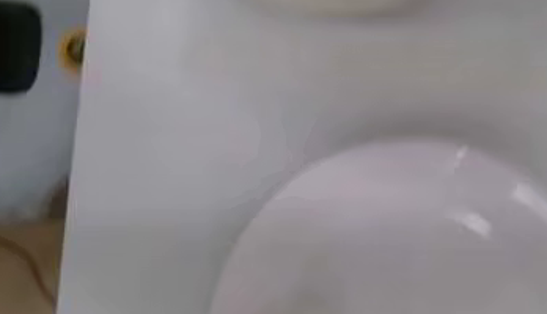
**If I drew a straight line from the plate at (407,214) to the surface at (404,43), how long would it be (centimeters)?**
14.7 cm.

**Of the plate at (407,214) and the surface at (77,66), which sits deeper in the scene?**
The surface at (77,66).

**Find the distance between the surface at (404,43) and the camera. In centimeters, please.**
44.1 cm.

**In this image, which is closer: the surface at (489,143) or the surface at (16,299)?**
The surface at (489,143).

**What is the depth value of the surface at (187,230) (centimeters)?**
41.0 cm.

